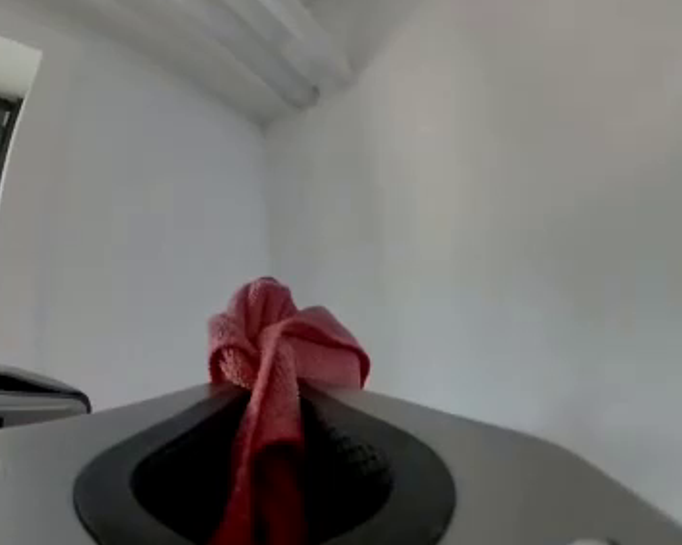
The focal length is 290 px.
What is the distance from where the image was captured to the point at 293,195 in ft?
4.03

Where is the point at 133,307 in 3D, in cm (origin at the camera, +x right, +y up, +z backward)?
(-54.8, -10.8, -65.7)

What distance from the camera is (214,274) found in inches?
37.20

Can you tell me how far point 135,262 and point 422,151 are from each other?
99.5 cm

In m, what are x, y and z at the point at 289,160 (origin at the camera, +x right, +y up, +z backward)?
(-0.218, 0.506, -1.243)

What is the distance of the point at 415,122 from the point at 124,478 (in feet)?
3.80

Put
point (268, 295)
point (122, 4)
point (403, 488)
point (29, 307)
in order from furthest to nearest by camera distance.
1. point (122, 4)
2. point (29, 307)
3. point (268, 295)
4. point (403, 488)

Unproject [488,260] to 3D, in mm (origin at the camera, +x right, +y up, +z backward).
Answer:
(457, 29, -896)

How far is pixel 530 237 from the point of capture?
84.0cm

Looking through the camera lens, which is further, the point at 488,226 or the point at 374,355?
the point at 374,355

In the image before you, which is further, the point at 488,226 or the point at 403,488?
the point at 488,226

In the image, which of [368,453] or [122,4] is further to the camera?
[122,4]

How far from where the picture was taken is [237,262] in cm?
106.2

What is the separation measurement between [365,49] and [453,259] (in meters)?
0.94

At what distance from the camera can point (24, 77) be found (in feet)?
1.33

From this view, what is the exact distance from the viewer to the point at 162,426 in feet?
0.20

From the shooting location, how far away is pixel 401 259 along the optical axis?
3.346 feet

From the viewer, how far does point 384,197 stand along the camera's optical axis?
105.1cm

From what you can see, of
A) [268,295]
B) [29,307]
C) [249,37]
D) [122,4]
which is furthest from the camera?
[249,37]

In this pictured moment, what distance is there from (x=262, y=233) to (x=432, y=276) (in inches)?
28.01

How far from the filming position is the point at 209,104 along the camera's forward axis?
98.3 cm

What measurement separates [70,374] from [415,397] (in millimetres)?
1008

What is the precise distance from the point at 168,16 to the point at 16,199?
29.63 inches
